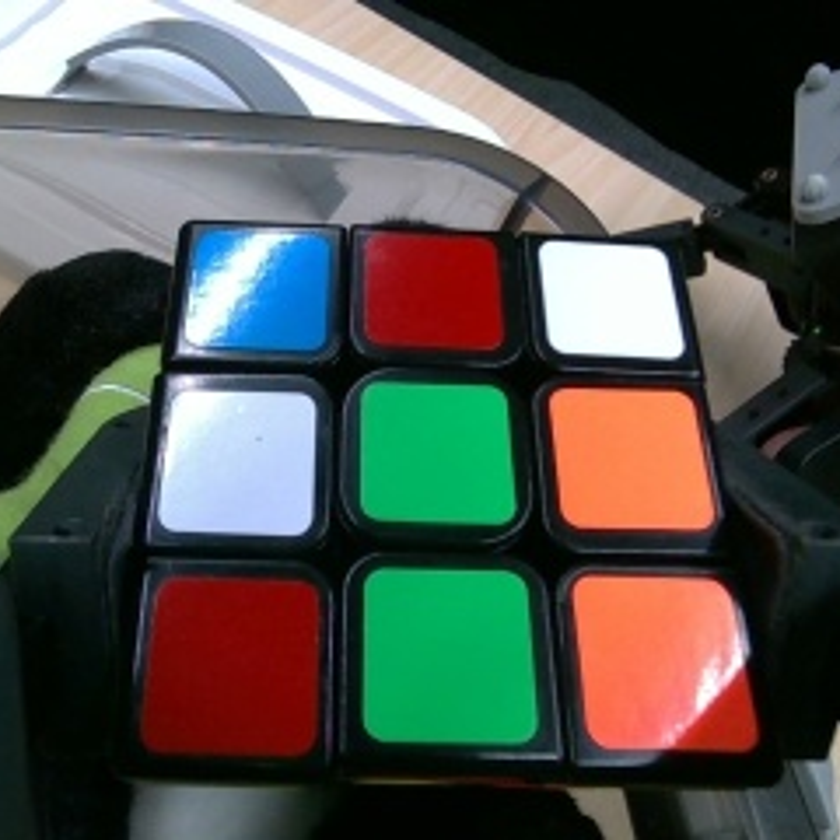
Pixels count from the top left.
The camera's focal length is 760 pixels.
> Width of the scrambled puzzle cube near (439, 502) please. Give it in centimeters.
My estimate is 6.2 cm.
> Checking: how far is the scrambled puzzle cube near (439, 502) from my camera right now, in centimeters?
8.1 cm.
